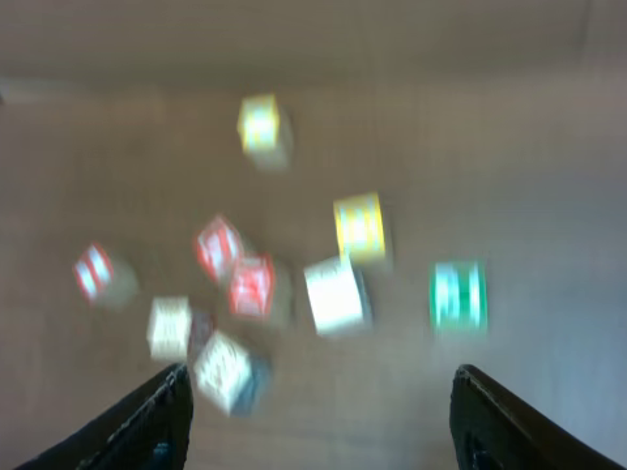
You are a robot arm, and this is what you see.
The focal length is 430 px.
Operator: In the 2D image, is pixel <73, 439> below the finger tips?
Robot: Yes.
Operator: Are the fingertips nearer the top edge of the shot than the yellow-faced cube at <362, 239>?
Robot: No.
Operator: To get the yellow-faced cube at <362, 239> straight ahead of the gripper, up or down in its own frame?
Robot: Down.
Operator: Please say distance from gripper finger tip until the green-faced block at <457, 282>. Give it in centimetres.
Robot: 15.9 cm.
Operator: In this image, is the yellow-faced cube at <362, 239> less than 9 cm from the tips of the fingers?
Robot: No.
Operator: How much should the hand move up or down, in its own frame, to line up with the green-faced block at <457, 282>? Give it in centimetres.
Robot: Down 5.1 cm.
